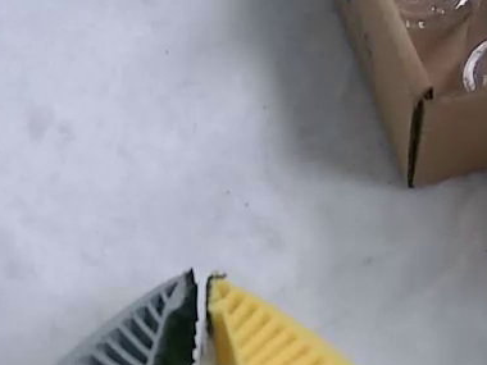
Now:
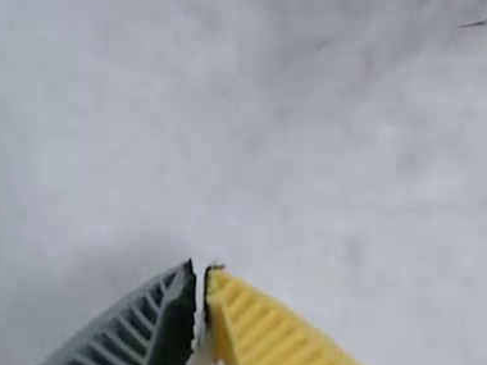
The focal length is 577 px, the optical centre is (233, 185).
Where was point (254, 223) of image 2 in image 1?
out of view
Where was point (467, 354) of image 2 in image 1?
out of view
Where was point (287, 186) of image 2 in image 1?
out of view
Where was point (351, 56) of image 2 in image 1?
[394, 273]
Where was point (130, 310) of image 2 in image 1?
on the gripper
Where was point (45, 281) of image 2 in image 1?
out of view
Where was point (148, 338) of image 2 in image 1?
on the gripper
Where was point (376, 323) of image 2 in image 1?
out of view
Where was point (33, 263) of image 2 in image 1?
out of view
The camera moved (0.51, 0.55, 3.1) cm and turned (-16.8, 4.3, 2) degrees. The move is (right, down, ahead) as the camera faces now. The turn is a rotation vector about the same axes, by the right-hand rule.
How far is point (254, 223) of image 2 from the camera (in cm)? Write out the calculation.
Match in image 1: out of view, so can't triangulate
Depth by eye: about 14.3 cm
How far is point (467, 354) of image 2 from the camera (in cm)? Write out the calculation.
Match in image 1: out of view, so can't triangulate
Depth by eye: about 13.1 cm
